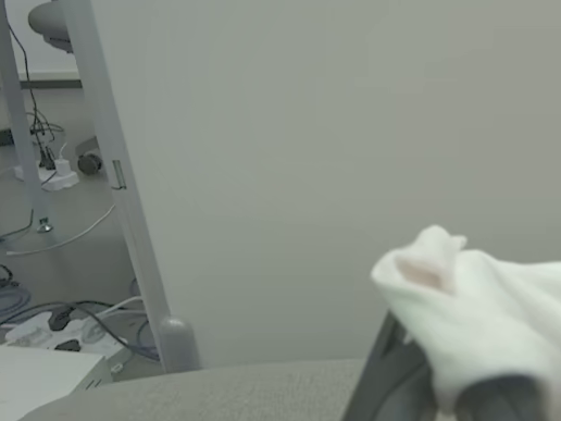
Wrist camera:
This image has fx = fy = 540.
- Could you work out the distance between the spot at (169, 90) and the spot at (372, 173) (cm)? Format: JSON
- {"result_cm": 22.1}
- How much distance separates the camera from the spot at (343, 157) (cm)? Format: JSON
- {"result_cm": 58.2}
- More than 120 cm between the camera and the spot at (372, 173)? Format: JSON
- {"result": false}
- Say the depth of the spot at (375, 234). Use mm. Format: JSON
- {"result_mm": 617}
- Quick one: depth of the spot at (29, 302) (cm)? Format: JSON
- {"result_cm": 127.2}
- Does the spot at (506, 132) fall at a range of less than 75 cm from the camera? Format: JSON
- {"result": true}
